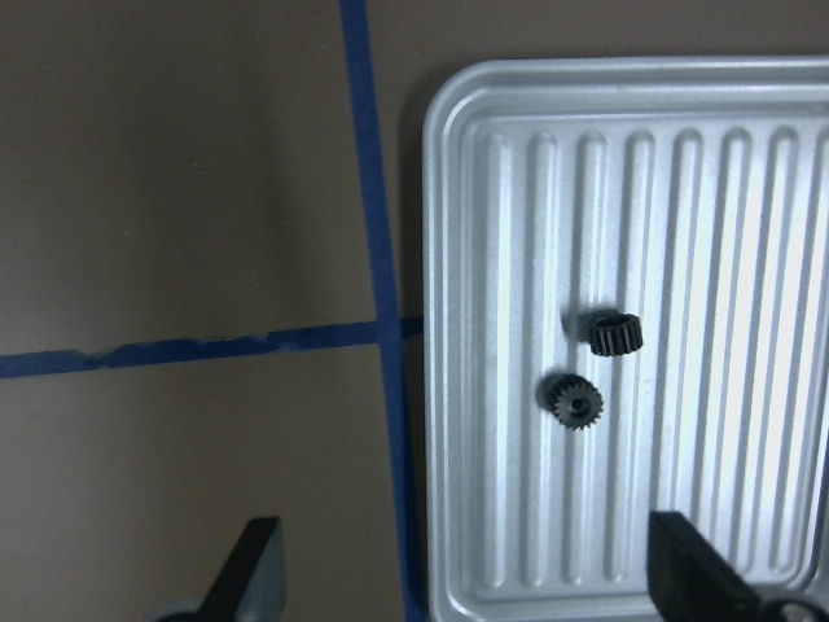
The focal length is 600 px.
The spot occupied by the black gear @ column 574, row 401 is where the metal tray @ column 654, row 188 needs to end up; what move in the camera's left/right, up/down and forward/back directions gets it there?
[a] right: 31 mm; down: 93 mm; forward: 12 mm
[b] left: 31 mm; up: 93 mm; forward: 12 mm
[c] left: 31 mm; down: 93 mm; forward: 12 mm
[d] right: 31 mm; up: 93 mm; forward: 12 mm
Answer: [c] left: 31 mm; down: 93 mm; forward: 12 mm
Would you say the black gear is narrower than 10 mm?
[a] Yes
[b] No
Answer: [b] No
